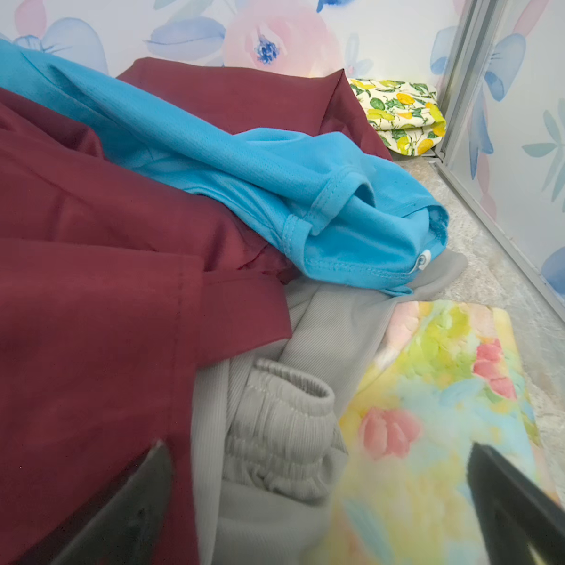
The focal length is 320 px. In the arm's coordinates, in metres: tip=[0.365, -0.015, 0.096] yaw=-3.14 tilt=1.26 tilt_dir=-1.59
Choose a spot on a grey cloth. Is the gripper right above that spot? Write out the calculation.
Grey cloth: pixel (283, 415)
Where the gripper would land: (309, 498)
Gap right in the picture ≈ -0.011 m
Gap up in the picture ≈ 0.020 m
Picture right, in the arm's axes = (cos(yaw), sin(yaw)) = (cos(-3.14), sin(-3.14)) = (-1.000, -0.002)
Picture up, in the arm's axes = (-sin(yaw), cos(yaw)) = (0.002, -1.000)
Move = gap right · picture right + gap up · picture up = -0.011 · (-1.000, -0.002) + 0.020 · (0.002, -1.000) = (0.011, -0.020) m
New position = tip + move = (0.365, -0.015) + (0.011, -0.020) = (0.376, -0.035) m
Length of the move = √(0.011² + (-0.020)²) = 0.023 m
Lined up (within 0.02 m)? 0.023 ≥ 0.02, so no
